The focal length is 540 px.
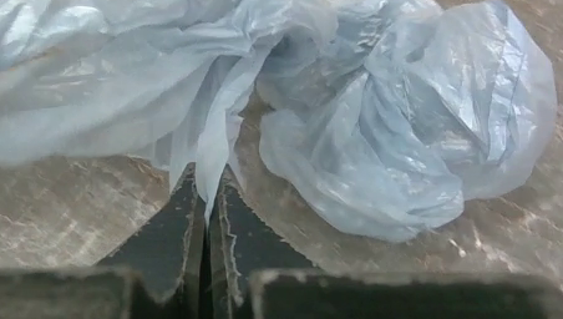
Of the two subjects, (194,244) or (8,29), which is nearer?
(194,244)

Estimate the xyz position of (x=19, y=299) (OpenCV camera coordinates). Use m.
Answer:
(-0.016, 0.008, 0.031)

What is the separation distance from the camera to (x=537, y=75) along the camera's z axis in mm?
233

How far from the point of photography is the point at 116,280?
0.109 feet

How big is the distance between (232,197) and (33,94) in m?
0.067

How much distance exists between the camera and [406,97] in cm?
23.1

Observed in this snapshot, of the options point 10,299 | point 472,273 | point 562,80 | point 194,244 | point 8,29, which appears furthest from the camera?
point 562,80

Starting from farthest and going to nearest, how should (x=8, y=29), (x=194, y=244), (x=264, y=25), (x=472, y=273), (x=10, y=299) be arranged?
1. (x=472, y=273)
2. (x=264, y=25)
3. (x=8, y=29)
4. (x=194, y=244)
5. (x=10, y=299)

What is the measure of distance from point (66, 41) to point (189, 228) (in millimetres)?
74

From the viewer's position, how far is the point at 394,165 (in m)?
0.228

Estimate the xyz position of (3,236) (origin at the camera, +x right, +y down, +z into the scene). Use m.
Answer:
(-0.143, 0.040, 0.264)

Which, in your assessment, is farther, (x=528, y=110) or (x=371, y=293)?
(x=528, y=110)

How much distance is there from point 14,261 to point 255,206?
0.409 feet

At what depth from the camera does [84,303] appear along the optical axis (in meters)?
0.031

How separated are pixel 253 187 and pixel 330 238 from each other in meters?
0.047

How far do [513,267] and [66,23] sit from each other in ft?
0.779

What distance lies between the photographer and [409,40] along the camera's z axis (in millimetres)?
227

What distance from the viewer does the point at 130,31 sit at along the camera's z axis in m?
0.142

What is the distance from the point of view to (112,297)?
1.26 inches

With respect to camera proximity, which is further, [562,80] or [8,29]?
[562,80]

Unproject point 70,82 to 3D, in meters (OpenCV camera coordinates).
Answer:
(-0.058, -0.021, 0.141)

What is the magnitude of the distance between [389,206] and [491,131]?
5.0 cm

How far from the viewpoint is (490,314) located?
0.034 metres
